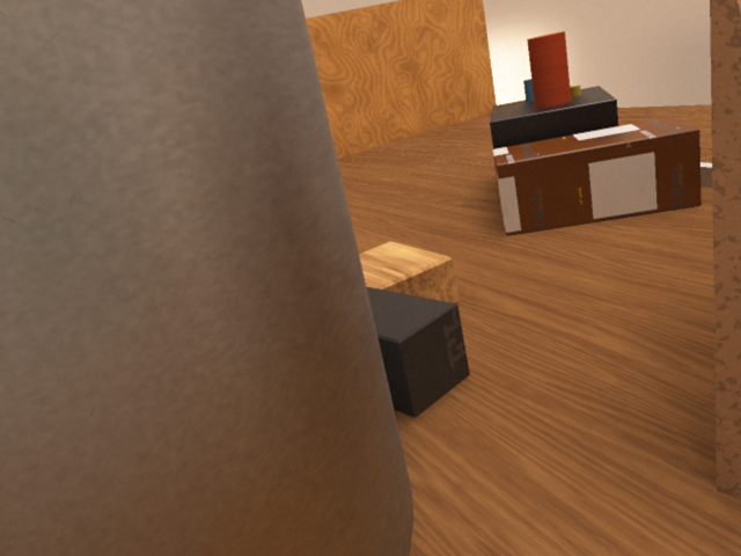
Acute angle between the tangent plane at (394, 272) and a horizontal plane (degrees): 1 deg
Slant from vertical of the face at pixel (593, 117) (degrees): 0 deg
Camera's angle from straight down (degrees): 70 deg
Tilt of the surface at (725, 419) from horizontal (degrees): 90 deg
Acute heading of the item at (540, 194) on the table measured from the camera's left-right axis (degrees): 8 deg
